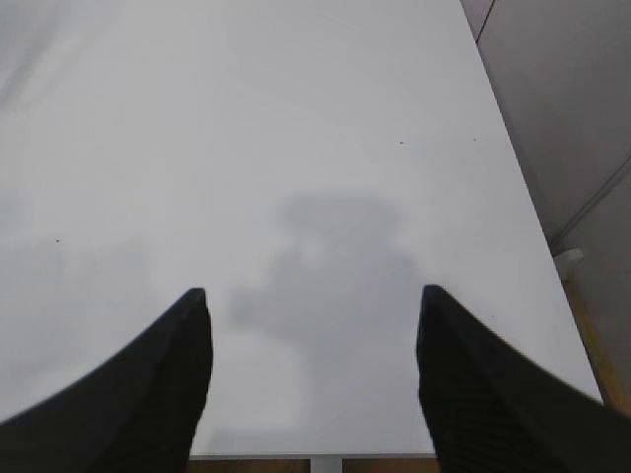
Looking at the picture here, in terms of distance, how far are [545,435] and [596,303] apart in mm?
953

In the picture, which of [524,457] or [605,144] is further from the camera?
[605,144]

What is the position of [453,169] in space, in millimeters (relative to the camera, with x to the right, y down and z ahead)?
(130, -47, 464)

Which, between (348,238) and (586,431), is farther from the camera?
(348,238)

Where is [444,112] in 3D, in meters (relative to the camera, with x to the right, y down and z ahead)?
(0.133, -0.112, 0.510)

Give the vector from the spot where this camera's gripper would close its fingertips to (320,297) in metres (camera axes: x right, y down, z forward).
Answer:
(0.004, 0.035, 0.254)

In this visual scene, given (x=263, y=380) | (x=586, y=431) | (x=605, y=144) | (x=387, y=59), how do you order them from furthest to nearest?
(x=605, y=144), (x=387, y=59), (x=263, y=380), (x=586, y=431)

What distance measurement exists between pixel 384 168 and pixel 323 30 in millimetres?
217

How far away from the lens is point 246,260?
0.387 m

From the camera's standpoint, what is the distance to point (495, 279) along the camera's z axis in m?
0.399

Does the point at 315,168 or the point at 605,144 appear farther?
the point at 605,144

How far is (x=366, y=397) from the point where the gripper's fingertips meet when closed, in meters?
0.238

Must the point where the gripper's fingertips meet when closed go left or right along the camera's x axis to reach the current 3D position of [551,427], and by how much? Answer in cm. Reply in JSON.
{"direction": "right", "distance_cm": 3.2}

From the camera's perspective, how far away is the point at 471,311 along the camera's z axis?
38.1 centimetres

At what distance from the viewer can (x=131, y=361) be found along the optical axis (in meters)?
0.084

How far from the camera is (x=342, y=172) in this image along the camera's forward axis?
45.0 centimetres

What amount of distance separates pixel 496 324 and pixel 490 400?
324 mm

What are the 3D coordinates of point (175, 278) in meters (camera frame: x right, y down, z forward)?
(-0.109, 0.046, 0.372)

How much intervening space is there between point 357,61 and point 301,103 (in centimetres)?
9.8

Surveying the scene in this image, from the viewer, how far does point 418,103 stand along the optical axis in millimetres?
515

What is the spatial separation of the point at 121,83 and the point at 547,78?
67.2cm

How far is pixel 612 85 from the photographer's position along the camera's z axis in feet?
2.342

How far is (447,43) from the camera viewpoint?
582 millimetres

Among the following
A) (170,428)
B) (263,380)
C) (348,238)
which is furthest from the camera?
(348,238)

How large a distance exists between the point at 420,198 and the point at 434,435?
1.141ft

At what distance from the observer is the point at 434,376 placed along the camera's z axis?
10.5cm

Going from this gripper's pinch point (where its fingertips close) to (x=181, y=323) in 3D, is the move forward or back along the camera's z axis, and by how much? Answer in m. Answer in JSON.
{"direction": "back", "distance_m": 0.025}
